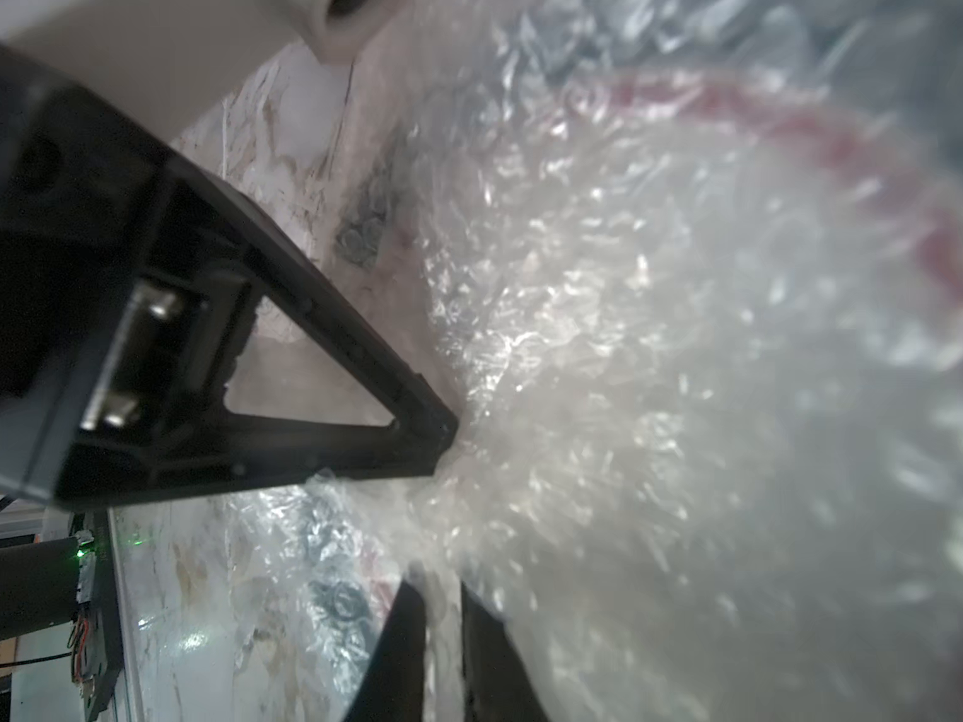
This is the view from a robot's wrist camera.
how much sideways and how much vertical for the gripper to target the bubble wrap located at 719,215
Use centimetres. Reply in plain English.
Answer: Lining the jaws up with the bubble wrap located at 719,215 requires a translation of 5.1 cm to the right and 7.2 cm up.
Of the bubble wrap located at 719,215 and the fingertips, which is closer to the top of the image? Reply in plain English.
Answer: The bubble wrap located at 719,215 is closer to the top edge than the fingertips.
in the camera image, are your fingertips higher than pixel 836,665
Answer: Yes.
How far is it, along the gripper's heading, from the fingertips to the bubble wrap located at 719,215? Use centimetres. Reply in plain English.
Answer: Projected onto the approach axis, the distance from the fingertips to the bubble wrap located at 719,215 comes to 1.9 cm.
